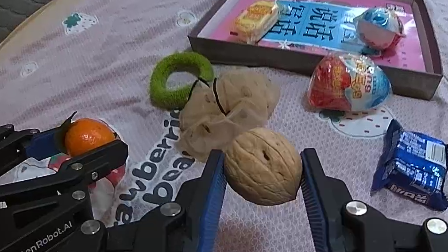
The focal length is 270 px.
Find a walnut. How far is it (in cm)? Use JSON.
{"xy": [263, 171], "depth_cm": 9.9}
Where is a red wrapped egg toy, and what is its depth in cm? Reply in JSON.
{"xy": [348, 83], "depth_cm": 22.6}
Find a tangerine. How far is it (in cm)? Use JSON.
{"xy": [87, 136], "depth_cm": 15.0}
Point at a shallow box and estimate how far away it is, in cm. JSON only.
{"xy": [430, 83], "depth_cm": 25.1}
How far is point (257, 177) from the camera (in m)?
0.100
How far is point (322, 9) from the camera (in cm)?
39.4
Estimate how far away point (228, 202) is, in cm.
18.9
